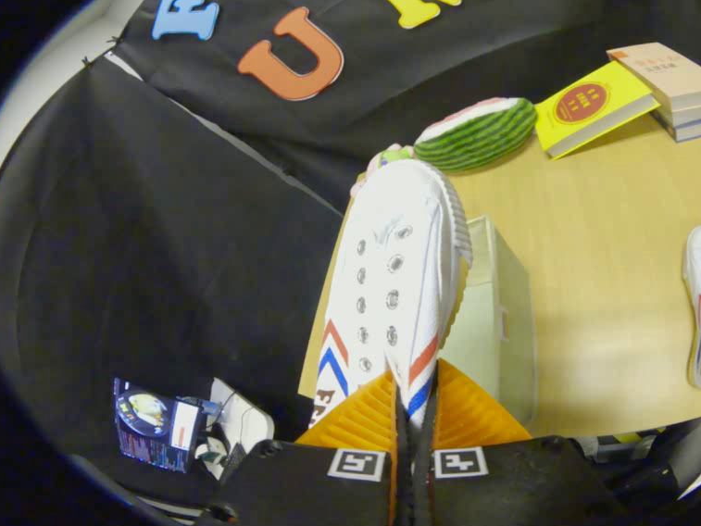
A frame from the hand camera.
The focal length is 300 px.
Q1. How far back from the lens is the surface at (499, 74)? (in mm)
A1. Looks like 574 mm.

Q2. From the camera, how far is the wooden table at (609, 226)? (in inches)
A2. I'd say 13.4 in.

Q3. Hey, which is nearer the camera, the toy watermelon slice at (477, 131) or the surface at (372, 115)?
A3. The toy watermelon slice at (477, 131), it seems.

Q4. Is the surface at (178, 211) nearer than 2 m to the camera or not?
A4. Yes.

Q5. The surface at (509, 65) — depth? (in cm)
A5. The depth is 53.6 cm.

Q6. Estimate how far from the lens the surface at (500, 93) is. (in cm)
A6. Estimated at 62.5 cm.

